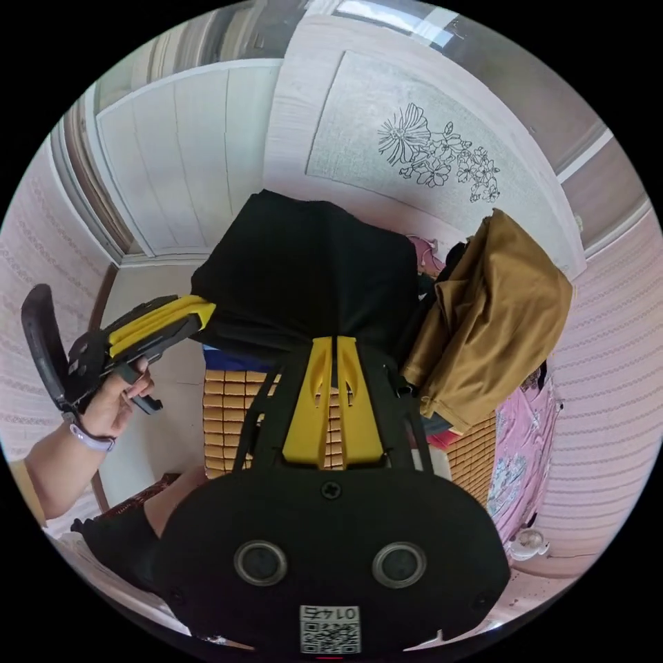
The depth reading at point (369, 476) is 4.6 cm.
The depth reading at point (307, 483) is 4.5 cm.
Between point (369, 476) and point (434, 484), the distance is 2.0 cm.
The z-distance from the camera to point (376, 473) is 4.7 cm.
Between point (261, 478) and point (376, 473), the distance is 3.3 cm.
